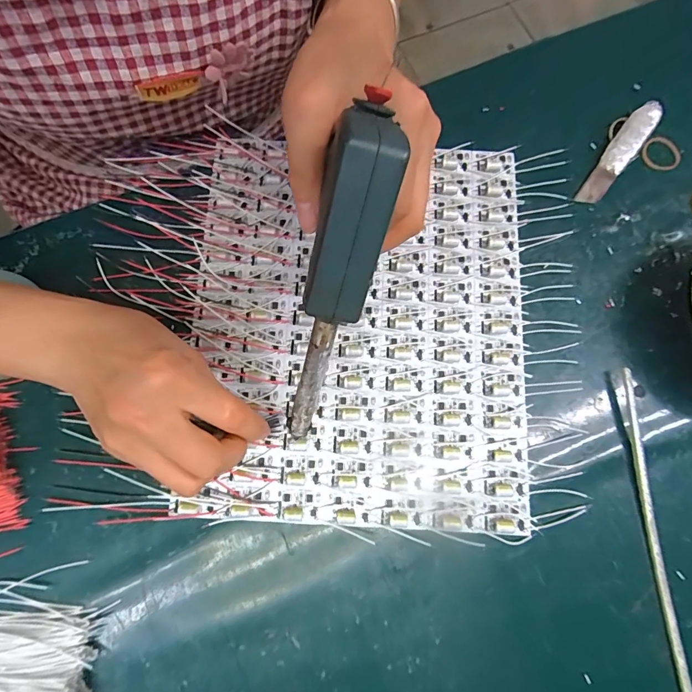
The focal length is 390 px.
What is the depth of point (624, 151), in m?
0.314
